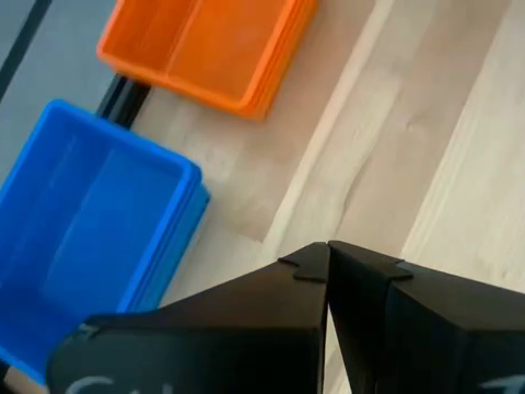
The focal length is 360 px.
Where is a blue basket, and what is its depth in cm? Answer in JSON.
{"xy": [83, 239], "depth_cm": 29.2}
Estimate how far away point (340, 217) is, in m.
0.265
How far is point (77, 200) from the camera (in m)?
0.291
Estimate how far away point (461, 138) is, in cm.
25.8
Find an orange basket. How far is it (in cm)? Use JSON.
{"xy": [209, 48], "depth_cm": 29.7}
